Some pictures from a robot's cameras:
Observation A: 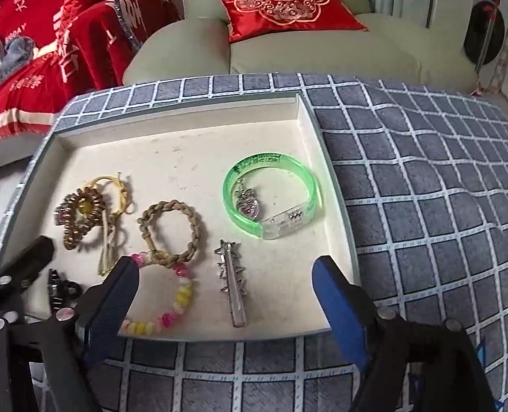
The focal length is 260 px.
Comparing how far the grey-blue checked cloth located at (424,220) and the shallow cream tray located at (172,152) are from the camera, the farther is the shallow cream tray.
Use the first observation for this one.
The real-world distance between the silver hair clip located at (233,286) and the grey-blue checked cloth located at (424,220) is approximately 17.2 cm.
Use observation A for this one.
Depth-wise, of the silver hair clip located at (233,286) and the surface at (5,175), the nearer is the silver hair clip located at (233,286).
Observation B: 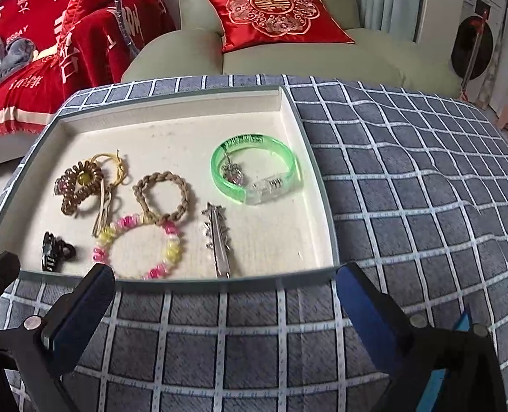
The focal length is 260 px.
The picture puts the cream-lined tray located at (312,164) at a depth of 20.4 cm.
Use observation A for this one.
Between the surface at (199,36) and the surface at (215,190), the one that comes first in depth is the surface at (215,190).
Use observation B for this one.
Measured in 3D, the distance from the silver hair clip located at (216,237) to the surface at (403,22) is 116.7 cm.
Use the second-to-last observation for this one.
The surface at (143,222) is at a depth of 19.3 cm.
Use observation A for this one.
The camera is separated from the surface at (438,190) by 21.1 cm.
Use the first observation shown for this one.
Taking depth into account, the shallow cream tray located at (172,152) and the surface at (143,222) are 8.8 cm apart.
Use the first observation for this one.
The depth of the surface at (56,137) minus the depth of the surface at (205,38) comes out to -34.0 cm.
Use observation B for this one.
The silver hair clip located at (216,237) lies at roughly 19.3 cm from the camera.
